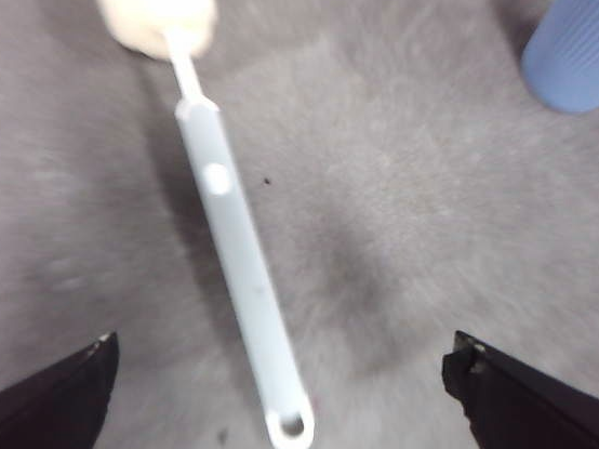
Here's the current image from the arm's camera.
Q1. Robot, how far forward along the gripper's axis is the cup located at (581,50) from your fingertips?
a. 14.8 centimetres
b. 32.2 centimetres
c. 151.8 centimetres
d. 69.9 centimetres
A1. a.

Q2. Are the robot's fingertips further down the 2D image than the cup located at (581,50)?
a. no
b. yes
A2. b.

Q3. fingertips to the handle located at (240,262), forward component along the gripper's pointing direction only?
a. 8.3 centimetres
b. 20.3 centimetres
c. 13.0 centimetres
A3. a.

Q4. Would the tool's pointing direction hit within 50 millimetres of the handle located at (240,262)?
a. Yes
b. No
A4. a.

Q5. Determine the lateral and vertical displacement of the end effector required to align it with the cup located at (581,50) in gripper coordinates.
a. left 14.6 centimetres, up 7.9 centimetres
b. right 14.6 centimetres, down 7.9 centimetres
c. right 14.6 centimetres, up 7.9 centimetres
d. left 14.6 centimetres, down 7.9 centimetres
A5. c.

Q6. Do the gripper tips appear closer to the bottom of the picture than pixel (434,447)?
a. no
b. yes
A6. a.

